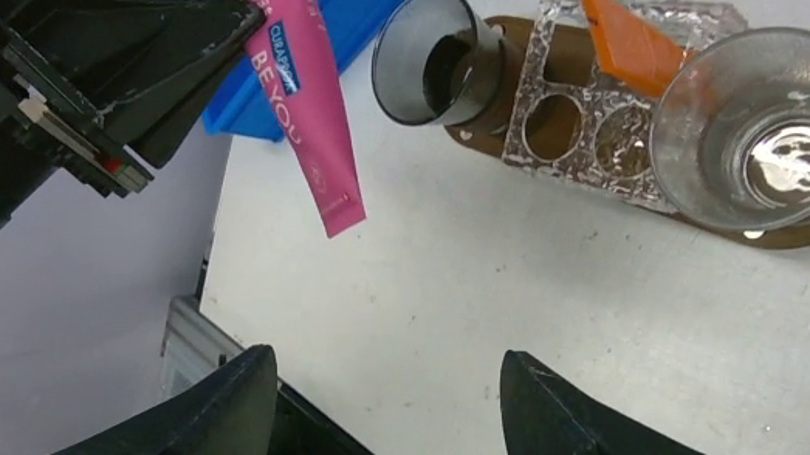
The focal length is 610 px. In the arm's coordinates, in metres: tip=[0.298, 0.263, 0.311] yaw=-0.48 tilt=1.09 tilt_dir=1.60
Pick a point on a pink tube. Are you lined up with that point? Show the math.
Pink tube: pixel (293, 59)
Spot straight below the gripper: (727, 319)
Error right in the image ≈ -0.090 m
Error up in the image ≈ 0.109 m
Image right, in the arm's axes = (cos(yaw), sin(yaw)) = (cos(-0.48), sin(-0.48)) = (0.887, -0.462)
Image up, in the arm's axes = (-sin(yaw), cos(yaw)) = (0.462, 0.887)
Move = error right × image right + error up × image up = -0.090 × (0.887, -0.462) + 0.109 × (0.462, 0.887) = (-0.029, 0.138) m
Target = tip + move = (0.298, 0.263) + (-0.029, 0.138) = (0.269, 0.401) m
Distance to move = √((-0.029)² + 0.138²) = 0.141 m
Lined up (within 0.02 m)? 0.141 ≥ 0.02, so no
